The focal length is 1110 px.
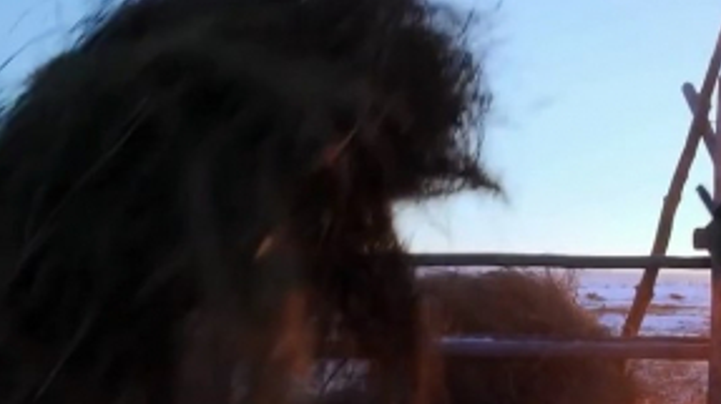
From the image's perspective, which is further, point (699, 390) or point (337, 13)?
point (699, 390)

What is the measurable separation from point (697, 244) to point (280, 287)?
1.60 m

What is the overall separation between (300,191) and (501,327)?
131 inches

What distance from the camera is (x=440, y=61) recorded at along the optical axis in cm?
190

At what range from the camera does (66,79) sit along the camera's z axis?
1.82m

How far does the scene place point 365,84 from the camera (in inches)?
68.3

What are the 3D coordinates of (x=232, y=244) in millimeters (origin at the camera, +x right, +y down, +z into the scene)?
(-189, 64, 1678)

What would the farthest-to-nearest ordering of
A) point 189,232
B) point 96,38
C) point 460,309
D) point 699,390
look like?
1. point 699,390
2. point 460,309
3. point 96,38
4. point 189,232

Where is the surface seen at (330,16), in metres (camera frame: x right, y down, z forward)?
(-0.05, -0.30, 1.83)

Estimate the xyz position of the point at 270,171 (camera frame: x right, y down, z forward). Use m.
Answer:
(-0.13, -0.04, 1.67)

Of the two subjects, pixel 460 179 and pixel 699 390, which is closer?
pixel 460 179

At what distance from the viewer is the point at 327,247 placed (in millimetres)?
1862

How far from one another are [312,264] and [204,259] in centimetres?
24

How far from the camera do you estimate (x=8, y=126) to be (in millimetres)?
1889

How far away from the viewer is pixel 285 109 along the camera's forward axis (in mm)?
1676

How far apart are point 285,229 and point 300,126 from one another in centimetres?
17

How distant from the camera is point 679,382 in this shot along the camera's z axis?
9108mm

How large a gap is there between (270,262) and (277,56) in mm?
318

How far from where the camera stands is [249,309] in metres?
1.71

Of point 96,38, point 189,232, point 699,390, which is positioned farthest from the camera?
point 699,390

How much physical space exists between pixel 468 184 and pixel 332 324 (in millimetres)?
347

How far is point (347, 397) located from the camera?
104 inches

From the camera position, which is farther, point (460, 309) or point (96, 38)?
point (460, 309)
